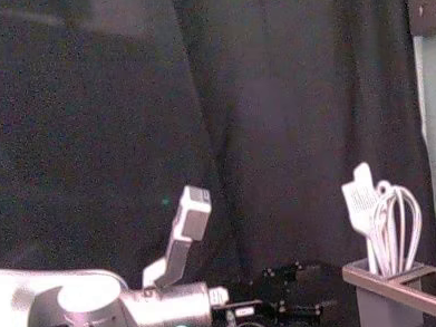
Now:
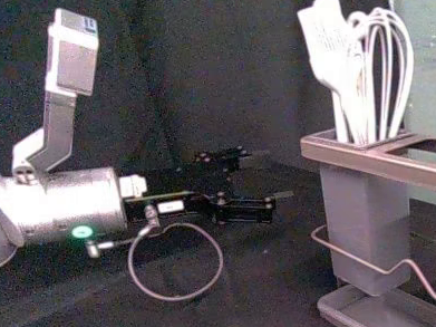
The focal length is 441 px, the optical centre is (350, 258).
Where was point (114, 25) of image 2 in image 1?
[204, 164]
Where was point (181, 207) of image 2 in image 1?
[252, 312]
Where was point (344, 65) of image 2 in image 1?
[373, 220]
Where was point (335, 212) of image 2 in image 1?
[366, 321]
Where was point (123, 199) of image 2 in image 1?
[211, 306]
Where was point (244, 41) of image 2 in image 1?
[302, 166]
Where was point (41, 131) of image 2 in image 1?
[164, 261]
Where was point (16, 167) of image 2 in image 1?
[145, 286]
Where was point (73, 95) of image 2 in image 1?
[189, 240]
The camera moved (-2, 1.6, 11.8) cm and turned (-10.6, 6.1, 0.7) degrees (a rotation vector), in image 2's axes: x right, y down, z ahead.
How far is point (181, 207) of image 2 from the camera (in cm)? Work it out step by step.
Match in image 1: (252, 312)
Lens distortion: small
Without the rotation = (252, 312) rotated by (10.6, -6.1, -0.7) degrees = (202, 232)
Parallax in y = 232 − 207 = 25 px
Pixels from centre = 232 − 258 = -26 px
Depth = (focal length × move down − pixels from centre × move ahead) ÷ parallax = (441 × 1.6 − (-26) × 11.8) ÷ 25 = (705.6 − (-306.8)) ÷ 25 = 1012.4 ÷ 25 = 40.5 cm
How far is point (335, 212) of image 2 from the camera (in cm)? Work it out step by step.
Match in image 1: (366, 321)
Lens distortion: small
Without the rotation = (366, 321) rotated by (10.6, -6.1, -0.7) degrees = (319, 239)
Parallax in y = 239 − 212 = 27 px
Pixels from centre = 239 − 258 = -19 px
Depth = (focal length × move down − pixels from centre × move ahead) ÷ parallax = (441 × 1.6 − (-19) × 11.8) ÷ 27 = (705.6 − (-224.2)) ÷ 27 = 929.8 ÷ 27 = 34.4 cm
